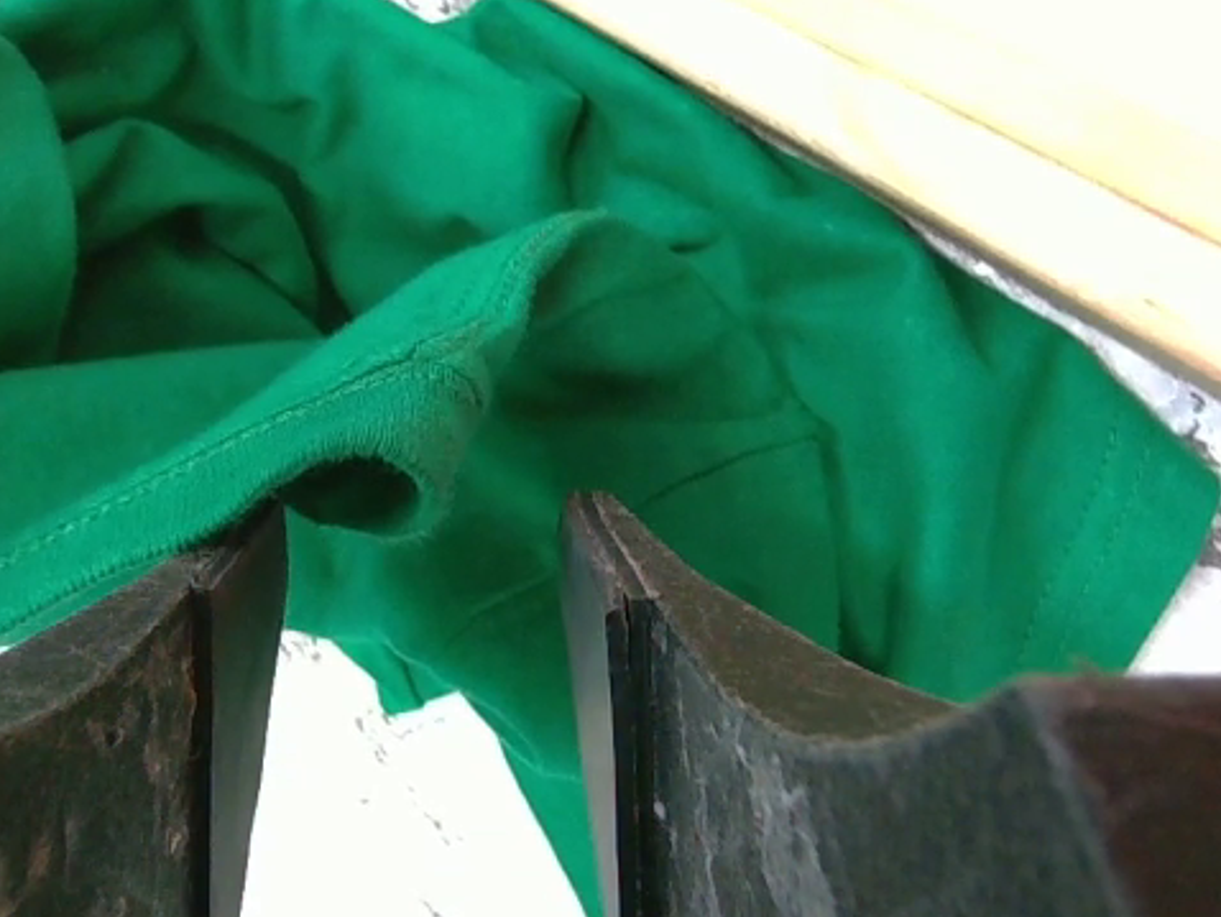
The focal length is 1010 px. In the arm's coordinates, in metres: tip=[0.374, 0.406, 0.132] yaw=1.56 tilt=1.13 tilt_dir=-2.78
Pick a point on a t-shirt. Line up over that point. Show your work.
T-shirt: at (65, 251)
Spot straight below the gripper: (423, 508)
Gap right in the image ~ -0.083 m
Gap up in the image ~ 0.051 m
Image right, in the arm's axes = (cos(yaw), sin(yaw)) = (cos(1.56), sin(1.56)) = (0.011, 1.000)
Image up, in the arm's axes = (-sin(yaw), cos(yaw)) = (-1.000, 0.011)
Move = gap right * image right + gap up * image up = -0.083 * (0.011, 1.000) + 0.051 * (-1.000, 0.011) = (-0.052, -0.082) m
Target = tip + move = (0.374, 0.406) + (-0.052, -0.082) = (0.322, 0.324) m
Distance to move = sqrt((-0.052)**2 + (-0.082)**2) = 0.097 m
Lined up already (within 0.02 m)? 0.097 >= 0.02, so no
